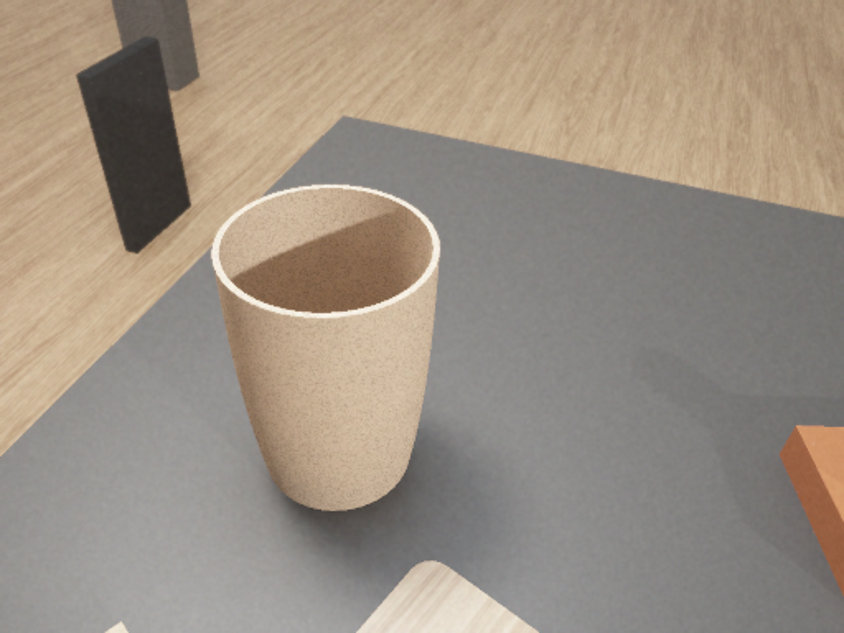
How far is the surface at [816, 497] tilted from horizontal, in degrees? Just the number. 90
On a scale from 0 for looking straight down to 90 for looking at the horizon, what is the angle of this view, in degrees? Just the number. 49
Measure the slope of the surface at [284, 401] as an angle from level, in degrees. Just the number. 88
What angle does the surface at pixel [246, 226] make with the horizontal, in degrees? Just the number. 90
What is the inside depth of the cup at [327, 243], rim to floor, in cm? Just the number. 12.6
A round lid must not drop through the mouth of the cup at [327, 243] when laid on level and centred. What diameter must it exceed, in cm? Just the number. 8.6
